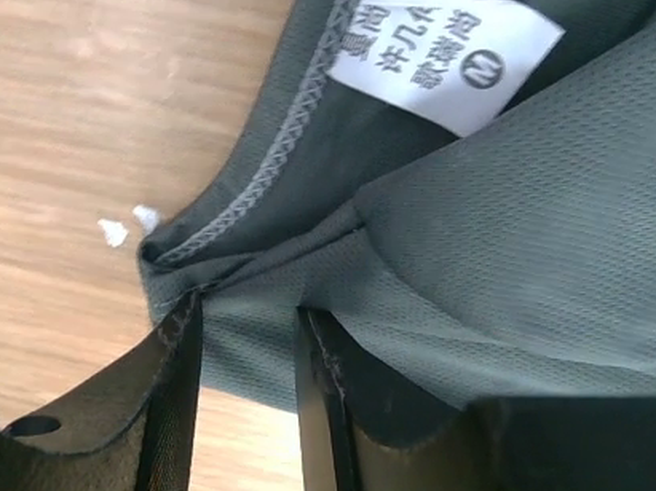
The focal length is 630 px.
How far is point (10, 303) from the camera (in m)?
0.173
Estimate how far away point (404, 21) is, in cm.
10.4
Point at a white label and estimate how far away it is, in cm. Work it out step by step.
Position in the image: (446, 53)
Endpoints: (356, 10), (522, 83)
Size in pixels = √((522 - 356)² + (83 - 10)²) = 181 px
True size ≈ 3.1 cm
Depth = focal length × true size / size in pixels = 630 × 3.1 / 181 = 10.8 cm
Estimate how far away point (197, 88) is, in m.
0.124
